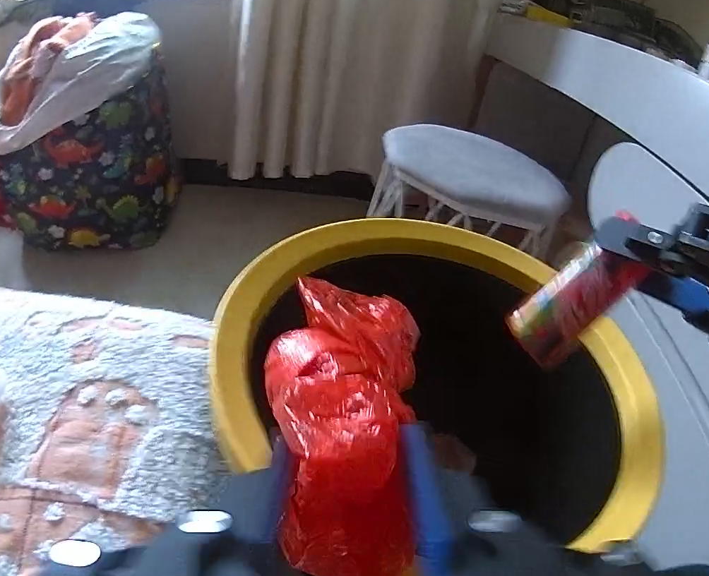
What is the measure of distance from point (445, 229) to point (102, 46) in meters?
0.90

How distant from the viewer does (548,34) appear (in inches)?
31.10

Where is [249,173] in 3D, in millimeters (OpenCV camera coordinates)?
(-297, -334, 1199)

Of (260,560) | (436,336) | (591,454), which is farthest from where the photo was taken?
(436,336)

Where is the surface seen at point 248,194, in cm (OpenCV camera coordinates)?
(-34.3, -31.1, 137.5)

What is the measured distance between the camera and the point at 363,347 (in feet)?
0.44

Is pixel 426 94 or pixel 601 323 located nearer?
pixel 601 323

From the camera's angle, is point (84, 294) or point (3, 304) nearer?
point (3, 304)

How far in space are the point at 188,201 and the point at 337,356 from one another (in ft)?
4.30

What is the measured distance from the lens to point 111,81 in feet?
2.54

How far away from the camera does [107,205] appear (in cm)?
94.9

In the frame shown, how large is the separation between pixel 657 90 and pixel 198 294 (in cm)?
102.7

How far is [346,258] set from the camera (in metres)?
0.31

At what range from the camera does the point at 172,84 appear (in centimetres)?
112.7

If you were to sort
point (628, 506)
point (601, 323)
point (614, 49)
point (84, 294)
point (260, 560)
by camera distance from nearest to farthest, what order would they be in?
point (260, 560) < point (628, 506) < point (601, 323) < point (614, 49) < point (84, 294)

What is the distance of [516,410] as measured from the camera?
349 millimetres

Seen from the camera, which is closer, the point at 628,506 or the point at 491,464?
the point at 628,506

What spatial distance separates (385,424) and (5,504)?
0.585 ft

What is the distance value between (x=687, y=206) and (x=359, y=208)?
106.8cm

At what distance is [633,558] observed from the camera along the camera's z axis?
5.9cm

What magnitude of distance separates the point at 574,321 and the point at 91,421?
0.25 m

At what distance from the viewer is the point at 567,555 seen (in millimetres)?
66

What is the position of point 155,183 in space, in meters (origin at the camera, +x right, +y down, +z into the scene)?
(-0.521, -0.289, 1.044)
